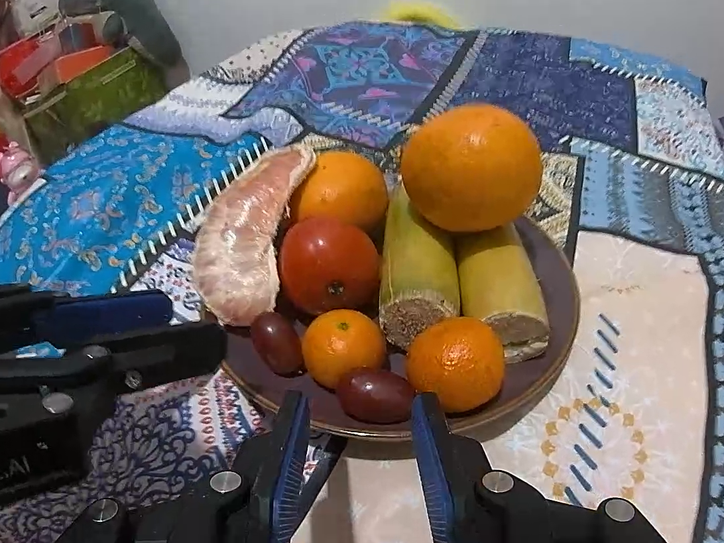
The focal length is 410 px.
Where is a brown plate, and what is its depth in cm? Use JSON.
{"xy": [528, 380], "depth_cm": 15.3}
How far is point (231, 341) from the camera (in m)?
0.180
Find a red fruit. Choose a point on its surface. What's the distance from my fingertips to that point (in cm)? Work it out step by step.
Where the fingertips would meet: pixel (360, 419), depth ~ 12.9 cm
Red fruit: pixel (329, 263), depth ~ 17.7 cm
Forward = object depth - fingertip depth = 17.7 - 12.9 = 4.8 cm
Right of the fingertips ~ -1.3 cm
Down from the fingertips ~ -5.5 cm
Distance = sqrt(forward**2 + right**2 + down**2) = sqrt(4.8**2 + (-1.3)**2 + (-5.5)**2) = 7.4 cm
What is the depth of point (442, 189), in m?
0.169
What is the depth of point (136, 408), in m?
0.185
